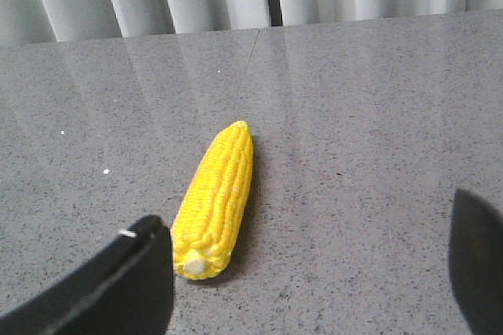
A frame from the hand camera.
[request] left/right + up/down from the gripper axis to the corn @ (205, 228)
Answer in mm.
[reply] left 74 mm, down 128 mm
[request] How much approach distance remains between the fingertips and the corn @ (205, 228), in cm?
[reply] 19.9 cm
